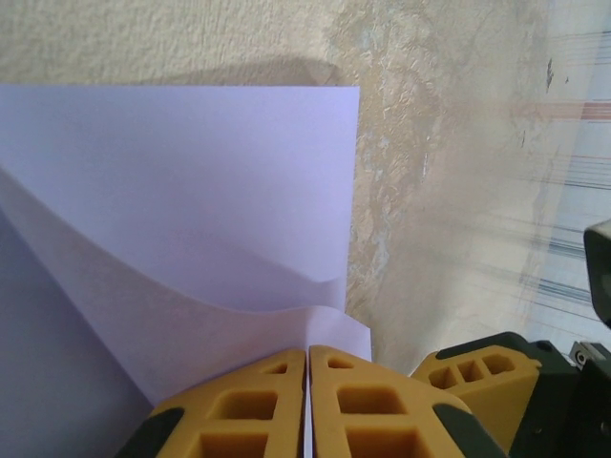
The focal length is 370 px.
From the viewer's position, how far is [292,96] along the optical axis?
0.085 metres

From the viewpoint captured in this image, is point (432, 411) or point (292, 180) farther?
point (292, 180)

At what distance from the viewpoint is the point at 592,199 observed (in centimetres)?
57.7

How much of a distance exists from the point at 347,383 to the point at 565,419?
138 mm

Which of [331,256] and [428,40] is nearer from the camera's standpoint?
[331,256]

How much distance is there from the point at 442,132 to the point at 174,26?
0.417 ft

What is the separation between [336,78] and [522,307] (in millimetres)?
515

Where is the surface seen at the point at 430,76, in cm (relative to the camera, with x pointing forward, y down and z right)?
(13.8, -5.6, 4.8)

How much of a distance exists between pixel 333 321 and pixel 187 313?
4.7 cm

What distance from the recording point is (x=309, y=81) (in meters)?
0.090

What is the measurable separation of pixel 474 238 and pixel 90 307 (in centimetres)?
22.6

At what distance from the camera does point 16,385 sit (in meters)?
0.055

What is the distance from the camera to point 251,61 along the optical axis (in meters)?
0.075

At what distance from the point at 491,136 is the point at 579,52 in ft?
1.011

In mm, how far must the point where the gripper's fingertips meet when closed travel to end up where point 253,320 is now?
20

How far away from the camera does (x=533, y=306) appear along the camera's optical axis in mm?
604

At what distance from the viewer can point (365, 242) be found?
12.7 cm

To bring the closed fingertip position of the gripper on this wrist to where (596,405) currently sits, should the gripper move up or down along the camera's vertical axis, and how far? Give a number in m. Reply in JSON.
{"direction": "down", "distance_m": 0.032}

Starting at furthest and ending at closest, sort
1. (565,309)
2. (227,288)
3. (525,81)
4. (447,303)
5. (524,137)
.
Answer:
(565,309)
(524,137)
(525,81)
(447,303)
(227,288)

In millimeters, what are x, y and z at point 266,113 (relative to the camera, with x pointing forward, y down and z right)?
(81, -25, -8)

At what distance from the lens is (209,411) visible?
63 millimetres

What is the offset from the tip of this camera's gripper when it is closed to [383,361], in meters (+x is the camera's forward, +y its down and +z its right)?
(0.069, 0.025, 0.035)

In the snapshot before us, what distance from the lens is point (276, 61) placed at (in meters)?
0.080

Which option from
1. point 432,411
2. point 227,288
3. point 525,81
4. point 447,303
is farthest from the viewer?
point 525,81

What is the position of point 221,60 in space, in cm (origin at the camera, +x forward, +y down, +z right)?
(7.0, -3.1, -1.5)

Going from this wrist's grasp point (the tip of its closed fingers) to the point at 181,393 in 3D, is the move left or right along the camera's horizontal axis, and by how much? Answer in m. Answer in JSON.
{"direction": "left", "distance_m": 0.023}

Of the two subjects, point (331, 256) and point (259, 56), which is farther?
point (331, 256)
